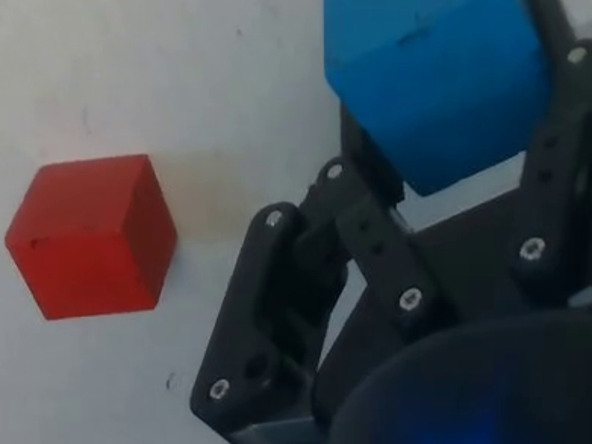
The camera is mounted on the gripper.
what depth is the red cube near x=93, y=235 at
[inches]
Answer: Depth: 14.5 inches.
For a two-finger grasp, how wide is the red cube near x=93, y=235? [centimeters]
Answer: Close to 7.4 centimeters.
